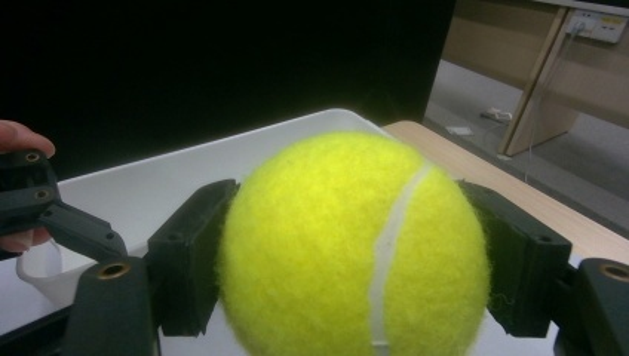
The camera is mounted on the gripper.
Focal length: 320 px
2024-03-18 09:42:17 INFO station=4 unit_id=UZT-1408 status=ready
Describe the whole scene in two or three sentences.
A fuzzy yellow-green tennis ball is held between the dark jaws of a gripper, with a white plastic container behind it. Part of a hand and another dark jointed device show at the left edge. In the background there is a black area, a wooden surface, and a grey floor with a cable hanging from a white power outlet.

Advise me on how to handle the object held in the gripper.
Grip both sides firmly without crushing it.

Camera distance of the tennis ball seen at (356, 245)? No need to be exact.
6cm

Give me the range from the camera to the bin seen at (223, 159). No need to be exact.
30cm

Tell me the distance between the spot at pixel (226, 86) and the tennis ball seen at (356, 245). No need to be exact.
115cm

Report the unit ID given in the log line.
The unit ID is UZT-1408.

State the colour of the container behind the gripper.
The container is white.

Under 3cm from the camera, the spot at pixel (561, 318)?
no

